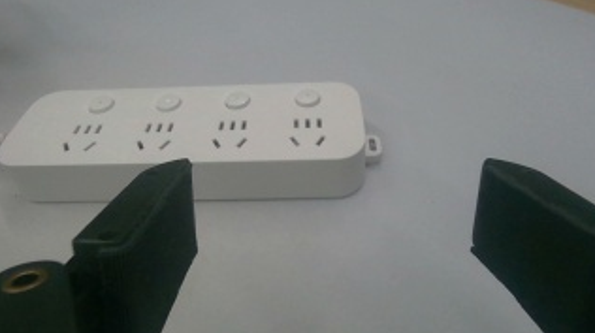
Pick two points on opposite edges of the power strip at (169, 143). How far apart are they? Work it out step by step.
Physical size: about 21.8 cm
Endpoints: (0, 148), (377, 138)
Size in pixels = sqrt((377 - 0)^2 + (148 - 138)^2) = 377 px
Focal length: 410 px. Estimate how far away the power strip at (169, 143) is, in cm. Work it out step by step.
Depth = focal length * physical size / size in pixels = 410 * 21.8 / 377 = 23.7 cm
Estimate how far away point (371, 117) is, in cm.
28.1
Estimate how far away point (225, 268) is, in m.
0.20
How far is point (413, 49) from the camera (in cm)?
34.0
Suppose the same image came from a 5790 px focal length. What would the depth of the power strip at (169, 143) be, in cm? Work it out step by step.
Depth = focal length * physical size / size in pixels = 5790 * 21.8 / 377 = 334.8 cm
